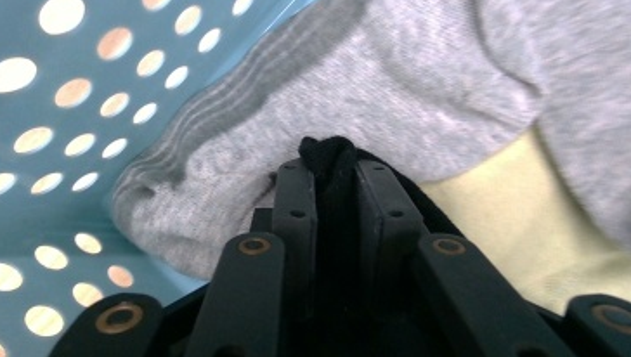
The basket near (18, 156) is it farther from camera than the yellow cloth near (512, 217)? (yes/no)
no
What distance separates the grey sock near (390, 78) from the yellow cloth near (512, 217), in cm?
6.1 cm
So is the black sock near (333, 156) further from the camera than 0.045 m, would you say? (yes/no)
yes
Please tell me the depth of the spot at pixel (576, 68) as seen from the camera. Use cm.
11.5 cm
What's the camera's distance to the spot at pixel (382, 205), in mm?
86 mm
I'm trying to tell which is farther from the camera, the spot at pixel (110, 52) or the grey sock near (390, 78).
the grey sock near (390, 78)
